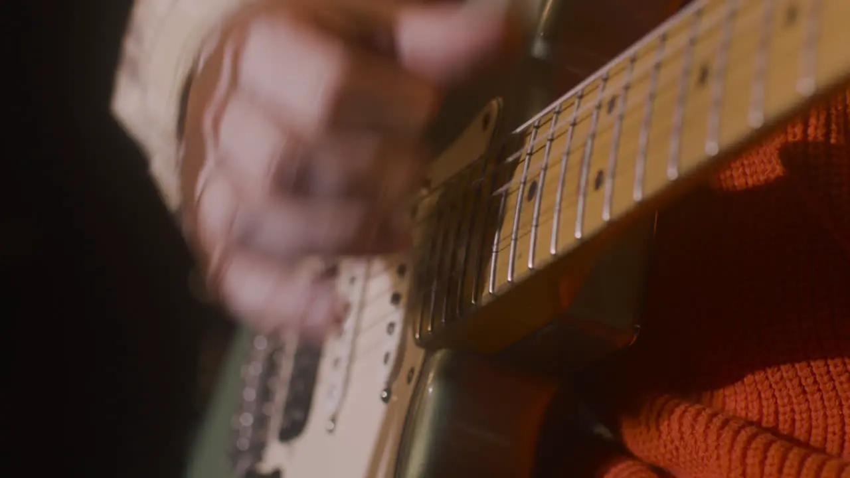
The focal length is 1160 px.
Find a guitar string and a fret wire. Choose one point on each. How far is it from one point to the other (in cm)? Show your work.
Guitar string: at (485, 255), depth ≈ 41.6 cm
Fret wire: at (682, 99), depth ≈ 33.2 cm
Gap in the image plane ≈ 6.9 cm
Depth gap = 41.6 - 33.2 = 8.4 cm
Straight-line distance = √(gap in the image plane² + depth gap²) = √(6.9² + 8.4²) = 10.9 cm
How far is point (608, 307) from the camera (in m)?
0.41
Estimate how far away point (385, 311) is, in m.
0.48
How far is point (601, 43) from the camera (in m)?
0.43
